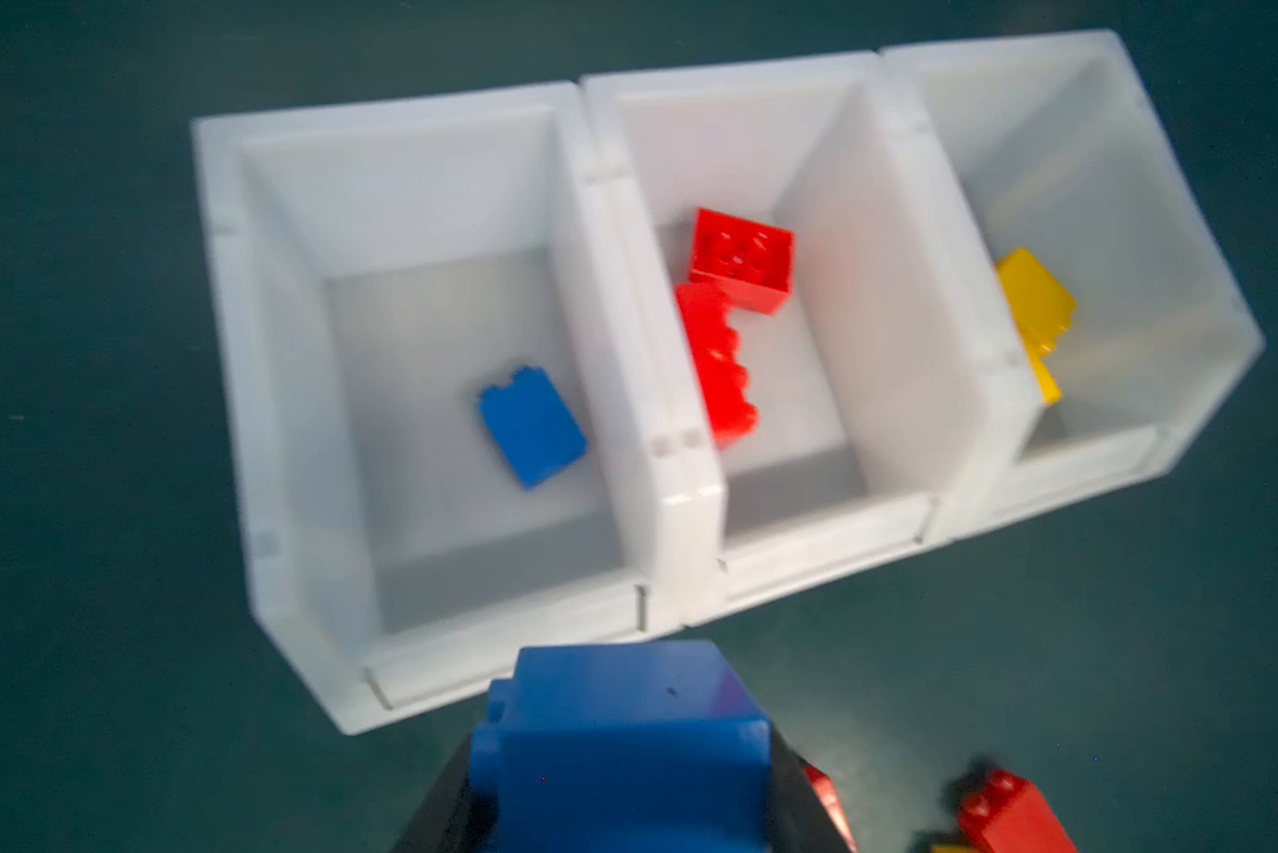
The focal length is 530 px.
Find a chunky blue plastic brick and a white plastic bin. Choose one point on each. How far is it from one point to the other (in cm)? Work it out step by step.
Chunky blue plastic brick: pixel (529, 420), depth ~ 21.8 cm
White plastic bin: pixel (1046, 126), depth ~ 25.3 cm
Gap in the image plane ~ 27.4 cm
Depth gap = 25.3 - 21.8 = 3.5 cm
Total distance = sqrt(gap in the image plane**2 + depth gap**2) = sqrt(27.4**2 + 3.5**2) = 27.6 cm
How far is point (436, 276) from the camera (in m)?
0.240
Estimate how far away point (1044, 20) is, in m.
0.334
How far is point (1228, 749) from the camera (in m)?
0.252
